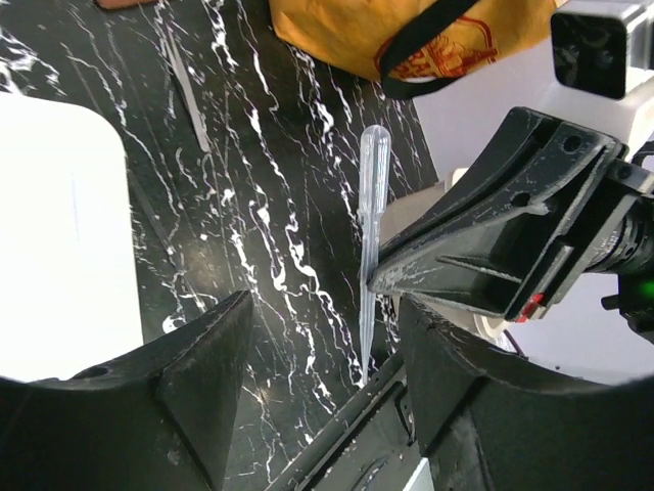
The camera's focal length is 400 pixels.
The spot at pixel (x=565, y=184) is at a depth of 17.5cm.
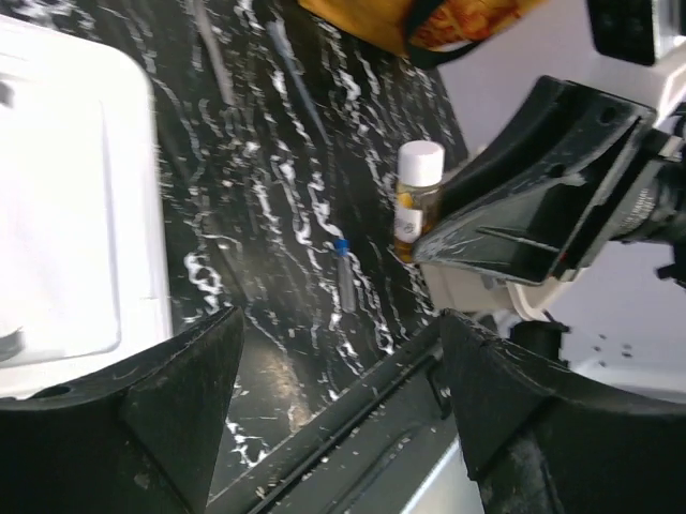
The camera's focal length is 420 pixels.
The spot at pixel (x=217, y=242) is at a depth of 40.0cm.
